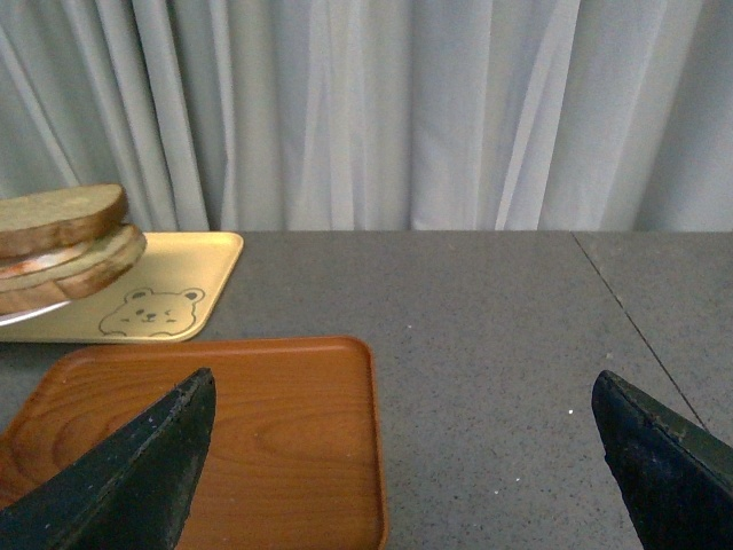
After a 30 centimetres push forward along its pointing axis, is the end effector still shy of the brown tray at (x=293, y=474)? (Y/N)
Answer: N
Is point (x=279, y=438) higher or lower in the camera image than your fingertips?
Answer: lower
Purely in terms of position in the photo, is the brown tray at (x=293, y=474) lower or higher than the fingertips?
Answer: lower
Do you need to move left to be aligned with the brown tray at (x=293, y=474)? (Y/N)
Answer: Y
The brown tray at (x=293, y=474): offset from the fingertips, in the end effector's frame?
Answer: left by 6.4 centimetres; down by 23.2 centimetres; forward by 15.0 centimetres
